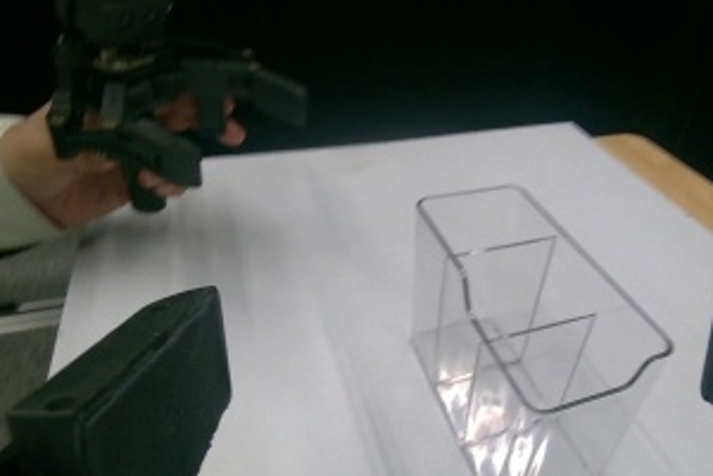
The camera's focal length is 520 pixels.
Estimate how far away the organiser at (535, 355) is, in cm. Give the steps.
True size ~ 15.1 cm
Edge pixels: (470, 191), (601, 471)
Size in pixels = sqrt((601 - 470)**2 + (471 - 191)**2) = 309 px
Distance = focal length * true size / size in pixels = 520 * 15.1 / 309 = 25.4 cm
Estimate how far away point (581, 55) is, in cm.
123.8
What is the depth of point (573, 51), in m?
1.222
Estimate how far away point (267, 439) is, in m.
0.267
